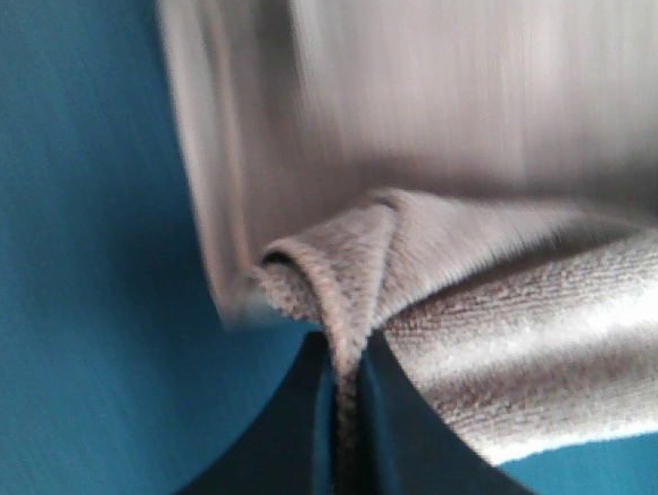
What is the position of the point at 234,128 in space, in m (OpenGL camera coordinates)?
(-0.030, 0.038, -0.176)

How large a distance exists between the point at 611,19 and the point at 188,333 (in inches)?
7.08

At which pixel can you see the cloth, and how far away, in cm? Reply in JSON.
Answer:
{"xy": [515, 331], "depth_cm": 16.0}

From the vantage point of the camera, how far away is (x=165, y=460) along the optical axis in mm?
185

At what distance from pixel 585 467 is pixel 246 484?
19.9cm

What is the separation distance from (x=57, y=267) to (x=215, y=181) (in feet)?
0.173

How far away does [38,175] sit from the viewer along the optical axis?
166 millimetres

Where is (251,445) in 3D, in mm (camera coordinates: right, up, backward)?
(-10, -27, -77)

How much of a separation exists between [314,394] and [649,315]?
0.405 ft

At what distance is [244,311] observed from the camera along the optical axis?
183 mm

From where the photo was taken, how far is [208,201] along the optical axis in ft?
0.580

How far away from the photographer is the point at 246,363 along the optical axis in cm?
18.7

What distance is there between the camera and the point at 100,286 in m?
0.174

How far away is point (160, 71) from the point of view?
16.8cm

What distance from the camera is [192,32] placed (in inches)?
6.62
